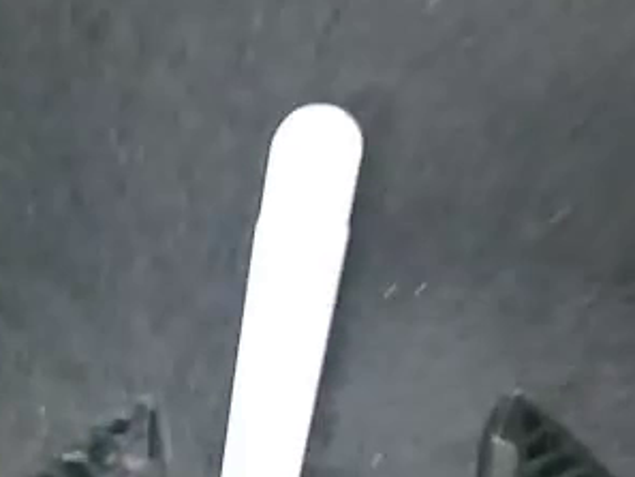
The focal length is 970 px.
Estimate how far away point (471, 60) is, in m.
0.13
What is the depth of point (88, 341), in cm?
15.3
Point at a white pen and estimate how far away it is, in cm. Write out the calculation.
Position in the image: (274, 448)
Opposite edges: (225, 450), (305, 461)
Apparent size = √((305 - 225)² + (461 - 450)²) = 81 px
True size ≈ 1.3 cm
Distance from the camera = focal length × true size / apparent size = 970 × 1.3 / 81 = 15.6 cm
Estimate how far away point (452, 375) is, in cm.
15.3
